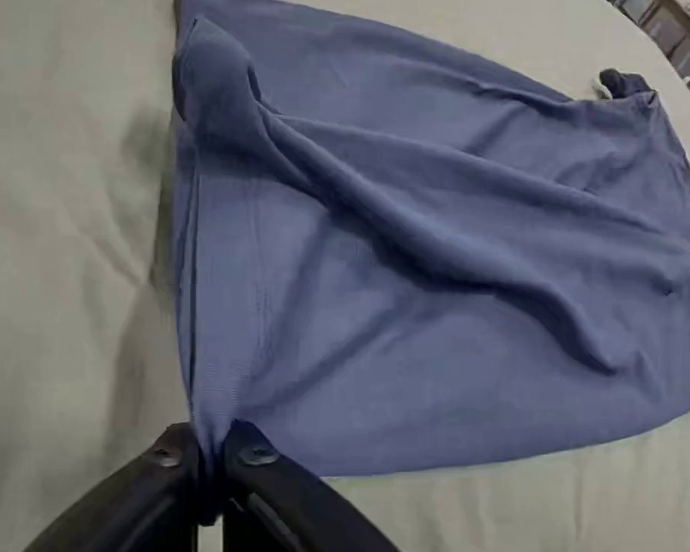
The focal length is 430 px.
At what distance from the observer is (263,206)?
18.7cm

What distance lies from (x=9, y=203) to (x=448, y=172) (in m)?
0.223

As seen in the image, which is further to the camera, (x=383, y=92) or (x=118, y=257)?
(x=383, y=92)

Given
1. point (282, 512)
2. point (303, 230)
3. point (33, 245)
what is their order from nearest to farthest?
1. point (282, 512)
2. point (33, 245)
3. point (303, 230)

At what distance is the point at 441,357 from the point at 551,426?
8.4 centimetres

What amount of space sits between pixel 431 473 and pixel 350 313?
0.082 m

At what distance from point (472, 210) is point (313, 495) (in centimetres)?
19.5

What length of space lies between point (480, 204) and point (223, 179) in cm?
15.1

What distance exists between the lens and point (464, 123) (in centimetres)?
26.7

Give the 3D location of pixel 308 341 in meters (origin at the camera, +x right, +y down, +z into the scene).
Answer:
(-0.014, 0.026, 0.172)

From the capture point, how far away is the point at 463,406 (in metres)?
0.196

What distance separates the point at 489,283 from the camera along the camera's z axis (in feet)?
0.756

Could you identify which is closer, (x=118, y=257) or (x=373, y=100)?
(x=118, y=257)

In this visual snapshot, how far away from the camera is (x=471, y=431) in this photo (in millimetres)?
194

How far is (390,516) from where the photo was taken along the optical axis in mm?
170

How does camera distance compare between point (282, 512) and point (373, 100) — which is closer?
point (282, 512)

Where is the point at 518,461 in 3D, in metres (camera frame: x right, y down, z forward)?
(0.095, 0.094, 0.208)

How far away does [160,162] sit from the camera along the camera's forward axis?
177 mm

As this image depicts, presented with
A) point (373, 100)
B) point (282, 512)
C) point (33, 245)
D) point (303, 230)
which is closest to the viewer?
point (282, 512)

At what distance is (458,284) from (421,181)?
5.8 cm

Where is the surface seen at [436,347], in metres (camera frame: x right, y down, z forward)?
(0.044, 0.033, 0.201)

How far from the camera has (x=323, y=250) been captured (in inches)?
7.64

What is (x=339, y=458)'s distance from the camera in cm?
16.5
